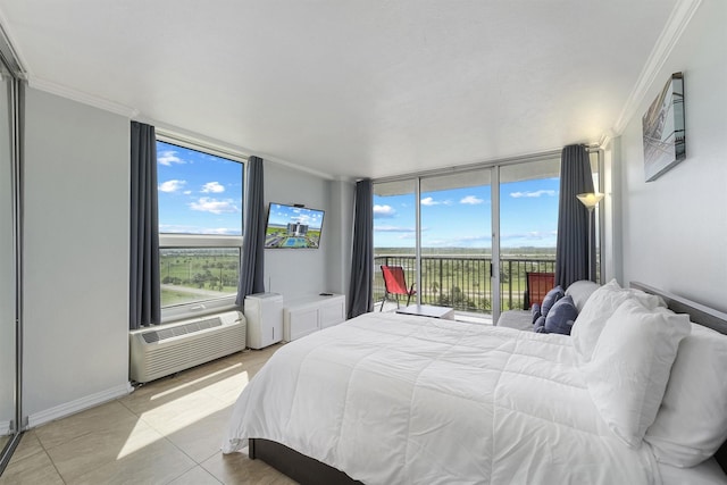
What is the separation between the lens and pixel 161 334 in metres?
2.92

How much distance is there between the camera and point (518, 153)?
3.96 metres

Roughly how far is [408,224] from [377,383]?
396cm

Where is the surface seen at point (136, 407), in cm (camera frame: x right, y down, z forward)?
(-177, 129, 241)

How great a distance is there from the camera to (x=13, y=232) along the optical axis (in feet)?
6.82

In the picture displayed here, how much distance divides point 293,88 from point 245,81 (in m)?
0.33

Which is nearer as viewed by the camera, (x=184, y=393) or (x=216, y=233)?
(x=184, y=393)

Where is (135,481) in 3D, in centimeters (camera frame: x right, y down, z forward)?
(-121, 127, 164)

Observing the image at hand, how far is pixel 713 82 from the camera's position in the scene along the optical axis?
1340mm

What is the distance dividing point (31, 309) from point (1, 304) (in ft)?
0.58

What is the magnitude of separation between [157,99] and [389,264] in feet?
13.5

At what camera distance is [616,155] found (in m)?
3.10

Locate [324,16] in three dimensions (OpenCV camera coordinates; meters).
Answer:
(-0.20, -1.15, 1.56)

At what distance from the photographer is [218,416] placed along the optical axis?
2281mm

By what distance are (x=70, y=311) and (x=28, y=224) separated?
691mm

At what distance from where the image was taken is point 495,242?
432 cm

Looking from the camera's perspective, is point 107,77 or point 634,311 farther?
point 107,77

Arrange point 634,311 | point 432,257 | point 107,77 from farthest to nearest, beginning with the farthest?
point 432,257 → point 107,77 → point 634,311

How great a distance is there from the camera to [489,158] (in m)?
4.13

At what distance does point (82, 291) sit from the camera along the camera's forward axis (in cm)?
239

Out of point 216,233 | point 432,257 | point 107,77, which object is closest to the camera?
point 107,77

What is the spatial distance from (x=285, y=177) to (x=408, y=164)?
180 centimetres

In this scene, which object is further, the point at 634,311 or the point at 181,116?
the point at 181,116
